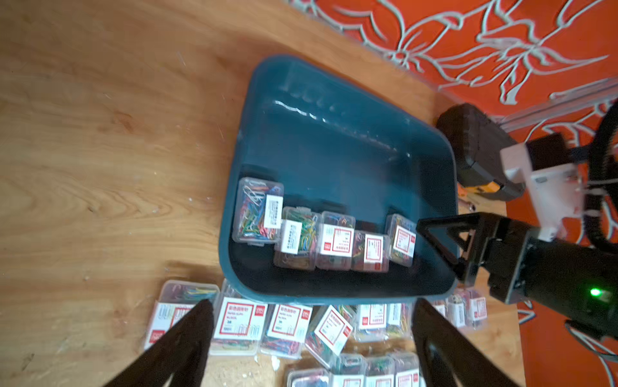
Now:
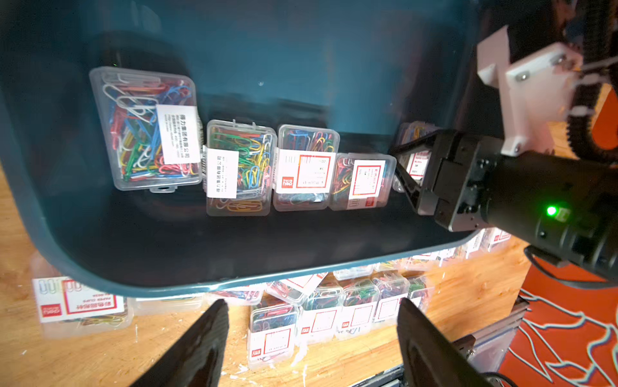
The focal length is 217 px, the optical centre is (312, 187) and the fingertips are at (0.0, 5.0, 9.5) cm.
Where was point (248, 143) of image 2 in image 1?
[304, 220]
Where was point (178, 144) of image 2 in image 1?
[272, 216]
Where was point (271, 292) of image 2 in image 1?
[308, 348]
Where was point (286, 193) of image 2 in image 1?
[326, 254]
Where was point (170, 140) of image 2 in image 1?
[269, 214]
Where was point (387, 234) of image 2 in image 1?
[392, 292]
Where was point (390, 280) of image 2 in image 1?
[401, 354]
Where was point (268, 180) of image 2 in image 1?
[314, 245]
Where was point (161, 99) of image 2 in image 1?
[267, 193]
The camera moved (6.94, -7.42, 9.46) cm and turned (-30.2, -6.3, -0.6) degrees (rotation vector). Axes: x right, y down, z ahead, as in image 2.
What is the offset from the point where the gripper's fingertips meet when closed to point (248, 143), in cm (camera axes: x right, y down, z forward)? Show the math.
Same point in image 1: (304, 220)
Lens distortion: small
Corrected for the turn = (304, 220) rotated by (30.2, 6.3, 0.6) degrees = (329, 101)
Parallax in x = 329 - 248 = 81 px
Pixels from centre = 329 - 312 = 17 px
Depth = (focal length * move right - pixels from centre * move ahead) / parallax = (217 * 6.94 - 17 * 9.46) / 81 = (1505.98 - 160.82) / 81 = 1345.16 / 81 = 16.6 cm
Right of the camera ≈ -5.0 cm
Down from the camera ≈ -3.2 cm
Offset = (right, down, depth) - fingertips = (-5.0, -3.2, 16.6) - (0.0, 5.0, 9.5) = (-5.0, -8.2, 7.1) cm
Between the fingers? no
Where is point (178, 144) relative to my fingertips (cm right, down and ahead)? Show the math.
Same point in image 1: (272, 216)
Lens distortion: small
Corrected for the turn = (272, 216) rotated by (30.2, 6.3, 0.6) degrees = (295, 97)
Parallax in x = 295 - 178 = 117 px
Pixels from centre = 295 - 312 = -17 px
Depth = (focal length * move right - pixels from centre * move ahead) / parallax = (217 * 6.94 - (-17) * 9.46) / 117 = (1505.98 - (-160.82)) / 117 = 1666.8 / 117 = 14.2 cm
Right of the camera ≈ -8.8 cm
Down from the camera ≈ -2.6 cm
Offset = (right, down, depth) - fingertips = (-8.8, -2.6, 14.2) - (0.0, 5.0, 9.5) = (-8.8, -7.6, 4.7) cm
Between the fingers? no
